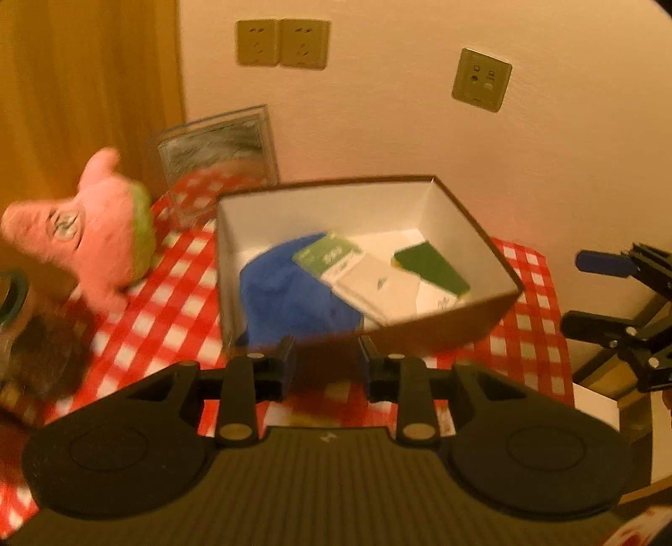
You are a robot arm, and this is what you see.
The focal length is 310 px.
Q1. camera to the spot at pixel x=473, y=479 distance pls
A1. Around 43 mm.

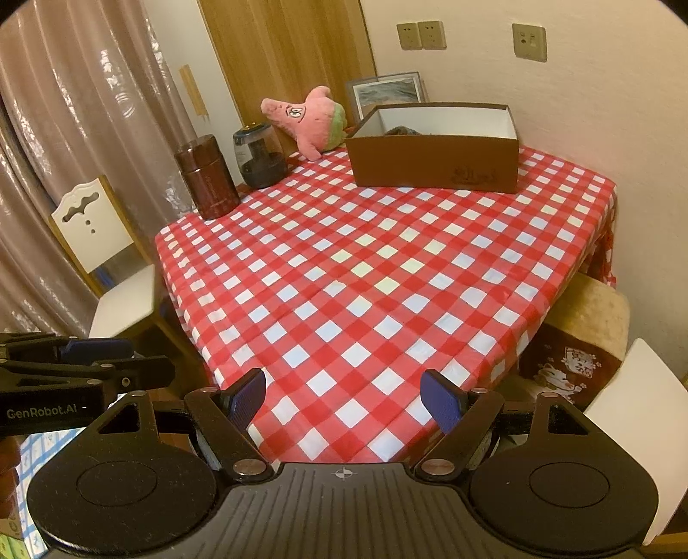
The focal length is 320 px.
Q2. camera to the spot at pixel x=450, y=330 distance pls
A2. Around 377 mm.

